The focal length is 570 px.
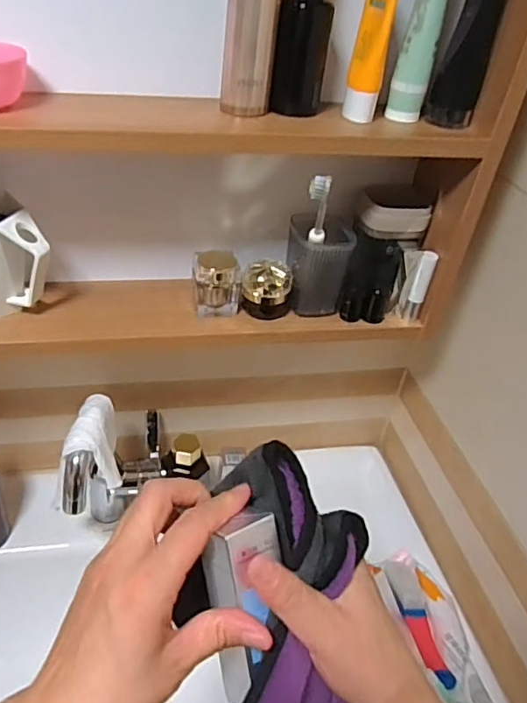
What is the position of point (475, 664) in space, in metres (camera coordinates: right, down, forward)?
(0.236, 0.352, 0.678)

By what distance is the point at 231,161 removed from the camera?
21.90 inches

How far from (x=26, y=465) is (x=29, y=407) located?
0.326 feet

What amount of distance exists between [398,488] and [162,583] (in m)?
0.64

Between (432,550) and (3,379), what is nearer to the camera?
(3,379)

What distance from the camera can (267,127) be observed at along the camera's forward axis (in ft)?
1.58

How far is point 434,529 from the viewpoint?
0.78 meters

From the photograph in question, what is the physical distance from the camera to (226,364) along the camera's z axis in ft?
2.51

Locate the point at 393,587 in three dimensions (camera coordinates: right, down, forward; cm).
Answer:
(15.3, 28.1, 70.9)

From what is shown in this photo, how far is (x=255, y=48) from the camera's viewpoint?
0.45 meters

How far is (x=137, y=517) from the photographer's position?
0.989 feet

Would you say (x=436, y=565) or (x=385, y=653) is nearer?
(x=385, y=653)

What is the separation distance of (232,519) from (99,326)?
0.999ft

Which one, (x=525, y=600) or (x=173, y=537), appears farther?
(x=525, y=600)

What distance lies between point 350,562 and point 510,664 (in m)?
0.45

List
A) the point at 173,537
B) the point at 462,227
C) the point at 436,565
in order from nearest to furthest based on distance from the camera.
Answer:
the point at 173,537 → the point at 462,227 → the point at 436,565

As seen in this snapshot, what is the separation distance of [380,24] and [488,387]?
15.16 inches

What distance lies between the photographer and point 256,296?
0.57 meters

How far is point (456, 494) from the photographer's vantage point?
72.5 centimetres

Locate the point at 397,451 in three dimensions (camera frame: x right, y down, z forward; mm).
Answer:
(196, 147, 876)

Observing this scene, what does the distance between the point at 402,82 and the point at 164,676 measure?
1.547 feet

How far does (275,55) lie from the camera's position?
1.517 ft

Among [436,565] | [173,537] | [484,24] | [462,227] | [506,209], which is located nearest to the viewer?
[173,537]
